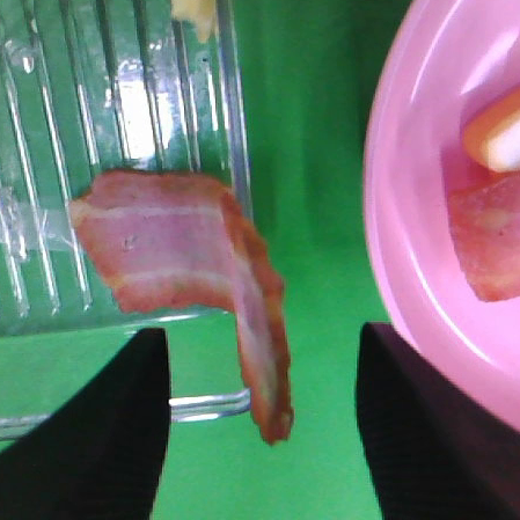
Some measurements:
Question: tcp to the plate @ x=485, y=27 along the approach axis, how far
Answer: Roughly 78 mm.

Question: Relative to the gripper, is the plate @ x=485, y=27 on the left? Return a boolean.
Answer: False

